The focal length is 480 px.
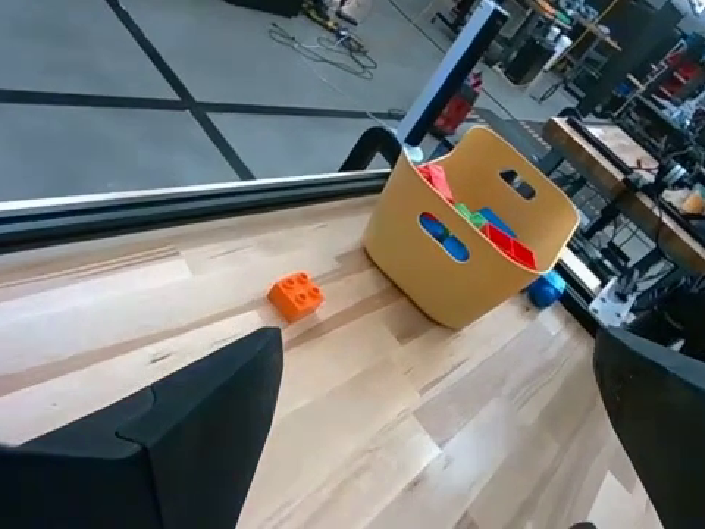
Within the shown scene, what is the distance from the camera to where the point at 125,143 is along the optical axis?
69.92 inches

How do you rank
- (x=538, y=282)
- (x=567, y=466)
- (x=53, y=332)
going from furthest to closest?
1. (x=538, y=282)
2. (x=567, y=466)
3. (x=53, y=332)

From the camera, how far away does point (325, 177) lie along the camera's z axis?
54.9 centimetres

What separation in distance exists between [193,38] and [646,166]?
2274 millimetres

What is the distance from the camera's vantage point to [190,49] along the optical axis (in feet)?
8.089

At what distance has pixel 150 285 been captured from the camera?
36.1 centimetres

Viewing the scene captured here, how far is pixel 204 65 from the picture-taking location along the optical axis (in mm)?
2429

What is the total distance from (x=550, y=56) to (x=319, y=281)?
5258 mm

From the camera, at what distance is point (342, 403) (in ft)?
1.217

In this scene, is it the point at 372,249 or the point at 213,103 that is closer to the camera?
the point at 372,249

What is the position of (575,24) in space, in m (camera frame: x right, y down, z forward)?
(2.200, -2.377, 4.500)

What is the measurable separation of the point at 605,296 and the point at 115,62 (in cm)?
213.0

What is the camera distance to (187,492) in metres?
0.070

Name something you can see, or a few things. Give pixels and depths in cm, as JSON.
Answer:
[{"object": "orange block", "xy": [295, 296], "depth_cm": 39.5}]

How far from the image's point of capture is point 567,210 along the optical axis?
1.952 feet

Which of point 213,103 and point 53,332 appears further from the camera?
point 213,103

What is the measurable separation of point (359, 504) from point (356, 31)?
4.297m

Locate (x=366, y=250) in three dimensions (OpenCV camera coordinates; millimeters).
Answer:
(16, -15, 513)
